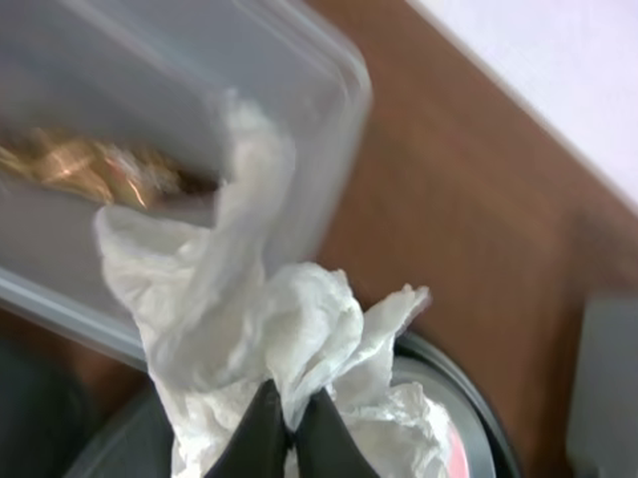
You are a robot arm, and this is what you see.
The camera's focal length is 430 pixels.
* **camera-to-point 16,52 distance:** 24.9 cm
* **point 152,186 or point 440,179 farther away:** Point 440,179
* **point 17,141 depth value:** 24.0 cm
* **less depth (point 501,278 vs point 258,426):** Point 258,426
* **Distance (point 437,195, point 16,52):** 33.2 cm
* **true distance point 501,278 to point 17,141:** 39.7 cm
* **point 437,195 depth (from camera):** 39.4 cm
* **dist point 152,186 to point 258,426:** 23.0 cm
